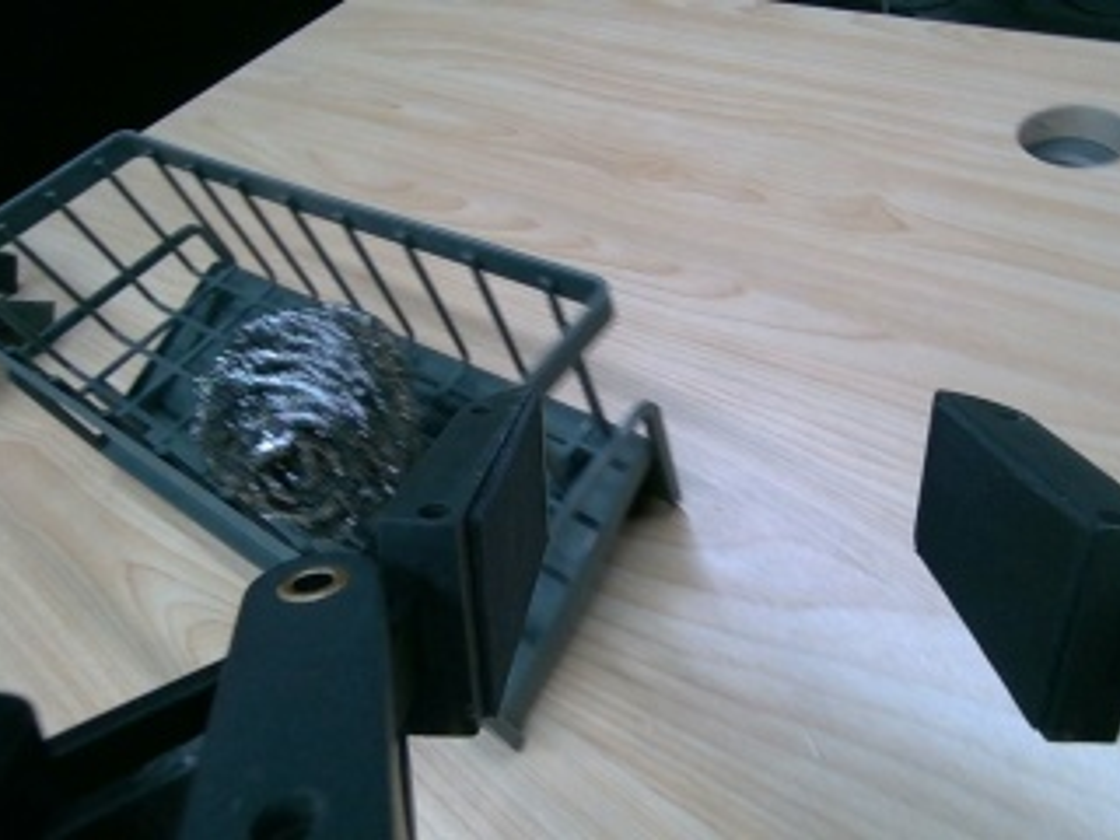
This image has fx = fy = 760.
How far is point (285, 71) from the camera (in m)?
0.529
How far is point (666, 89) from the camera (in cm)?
42.9
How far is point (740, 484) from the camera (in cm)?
26.3
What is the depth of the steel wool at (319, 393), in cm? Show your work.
Actual size ≈ 5.7 cm
Edges: (252, 508), (367, 315)
Size in pixels = √((367 - 252)² + (508 - 315)²) = 225 px
Distance from the camera = focal length · actual size / size in pixels = 760 · 5.7 / 225 = 19.3 cm
